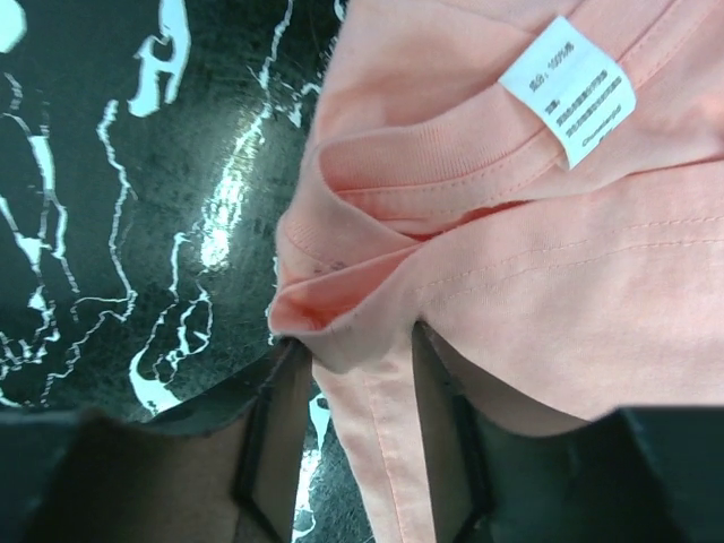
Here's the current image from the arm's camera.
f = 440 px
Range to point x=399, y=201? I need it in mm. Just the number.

127

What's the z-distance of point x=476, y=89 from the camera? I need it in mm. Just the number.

124

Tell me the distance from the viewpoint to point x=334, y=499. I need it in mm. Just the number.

186

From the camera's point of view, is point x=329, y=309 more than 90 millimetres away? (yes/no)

yes

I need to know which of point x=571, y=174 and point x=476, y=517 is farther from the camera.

point x=571, y=174

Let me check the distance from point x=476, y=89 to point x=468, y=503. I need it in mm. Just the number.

105

